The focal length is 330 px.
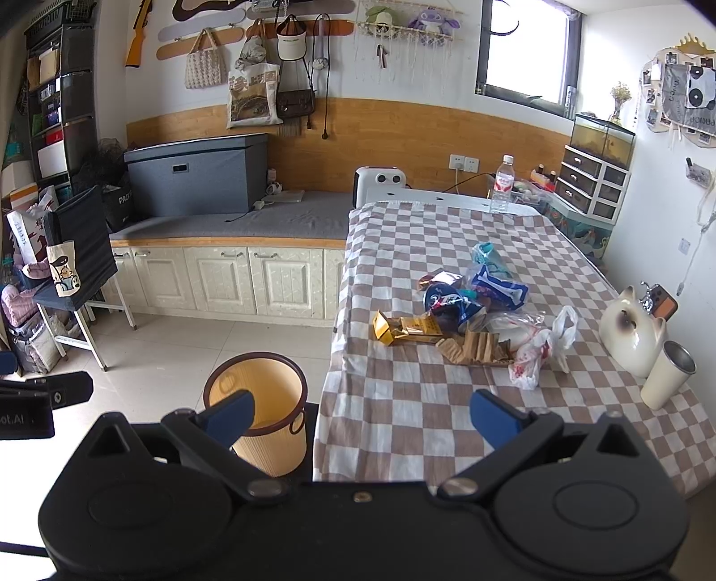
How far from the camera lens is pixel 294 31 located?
47.66 inches

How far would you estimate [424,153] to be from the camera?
5.410ft

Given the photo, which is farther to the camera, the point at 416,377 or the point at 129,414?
the point at 129,414

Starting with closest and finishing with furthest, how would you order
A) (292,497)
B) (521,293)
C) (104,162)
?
1. (292,497)
2. (521,293)
3. (104,162)

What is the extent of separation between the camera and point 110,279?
1.443 metres

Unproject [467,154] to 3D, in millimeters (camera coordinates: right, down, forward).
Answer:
(564, -859, 1637)

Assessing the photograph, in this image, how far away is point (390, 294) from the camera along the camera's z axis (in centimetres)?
61.8

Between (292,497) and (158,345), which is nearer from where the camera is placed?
(292,497)

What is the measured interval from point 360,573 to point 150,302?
77.26 inches

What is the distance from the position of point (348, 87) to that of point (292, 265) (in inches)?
38.75

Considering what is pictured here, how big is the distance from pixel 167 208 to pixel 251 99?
0.709 meters

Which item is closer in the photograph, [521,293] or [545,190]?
[521,293]

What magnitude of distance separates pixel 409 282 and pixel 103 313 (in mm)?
1981

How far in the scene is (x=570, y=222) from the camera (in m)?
1.296

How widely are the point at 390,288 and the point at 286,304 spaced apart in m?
1.033

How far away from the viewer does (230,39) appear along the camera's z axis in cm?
124.3

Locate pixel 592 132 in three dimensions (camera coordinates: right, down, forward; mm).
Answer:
(1075, -847, 1139)

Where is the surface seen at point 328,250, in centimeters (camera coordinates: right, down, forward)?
(-15.8, -25.2, 139.2)

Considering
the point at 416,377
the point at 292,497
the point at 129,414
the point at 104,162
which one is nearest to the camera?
the point at 292,497

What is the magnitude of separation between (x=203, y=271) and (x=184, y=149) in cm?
61.9

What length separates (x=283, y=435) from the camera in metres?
0.668

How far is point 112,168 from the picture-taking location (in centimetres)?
126.2

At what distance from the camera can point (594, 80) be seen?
1.189 metres
